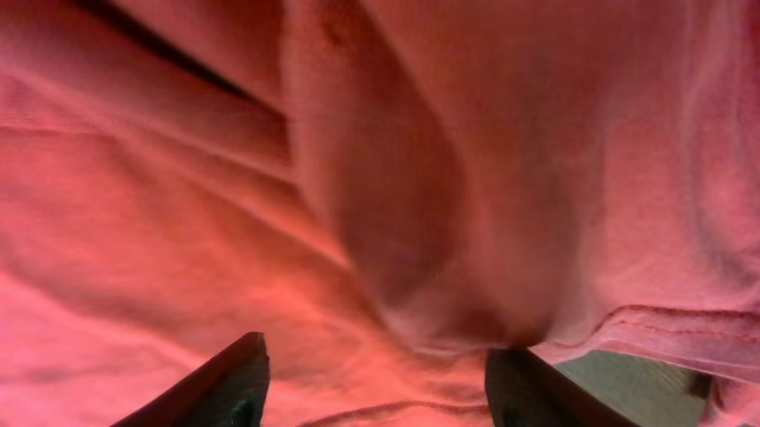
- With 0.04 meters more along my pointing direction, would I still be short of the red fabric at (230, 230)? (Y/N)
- N
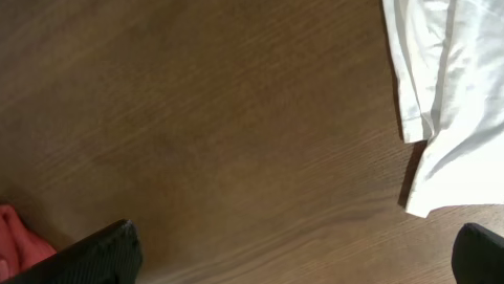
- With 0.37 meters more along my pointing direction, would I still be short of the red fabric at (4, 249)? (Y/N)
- N
